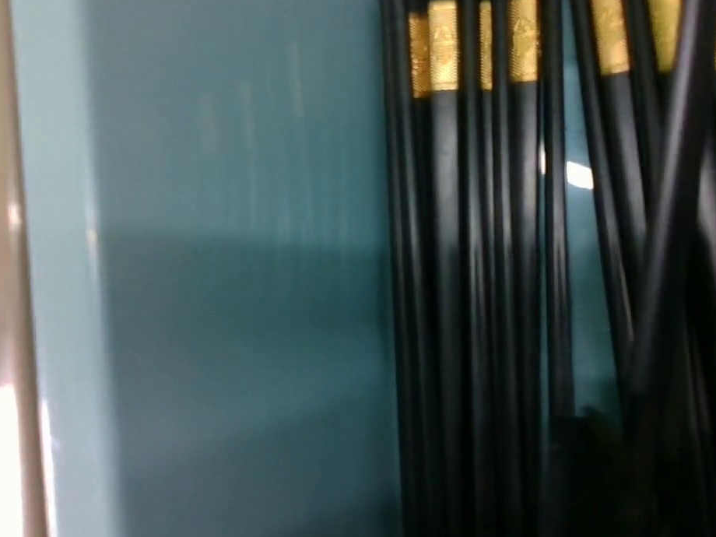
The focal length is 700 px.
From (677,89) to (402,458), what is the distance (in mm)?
101

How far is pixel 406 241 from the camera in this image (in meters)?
0.165

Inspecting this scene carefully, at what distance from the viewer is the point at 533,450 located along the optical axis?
15.5cm

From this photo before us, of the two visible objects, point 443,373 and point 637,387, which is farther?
point 443,373

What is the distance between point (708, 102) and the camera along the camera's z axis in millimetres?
138

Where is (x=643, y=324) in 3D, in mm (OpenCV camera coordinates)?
(58, 11, 139)

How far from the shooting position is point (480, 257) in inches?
6.22

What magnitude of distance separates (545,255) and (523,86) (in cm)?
3.8

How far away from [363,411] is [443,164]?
0.195 feet

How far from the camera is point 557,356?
0.153 m

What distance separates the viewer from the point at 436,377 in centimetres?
16.4

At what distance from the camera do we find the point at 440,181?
0.532 ft

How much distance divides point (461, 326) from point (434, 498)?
4.2cm

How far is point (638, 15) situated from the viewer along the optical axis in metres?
0.148

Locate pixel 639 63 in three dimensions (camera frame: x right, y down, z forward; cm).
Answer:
(5.9, -4.3, 14.5)

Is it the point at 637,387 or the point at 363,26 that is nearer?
the point at 637,387

